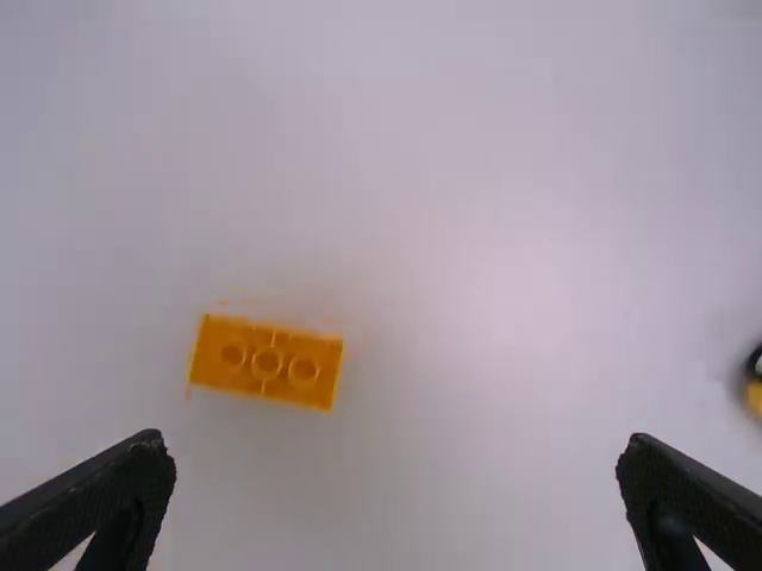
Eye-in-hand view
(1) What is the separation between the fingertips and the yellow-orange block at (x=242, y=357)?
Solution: 0.122 m.
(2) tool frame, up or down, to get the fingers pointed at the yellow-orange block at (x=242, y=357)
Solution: Down.
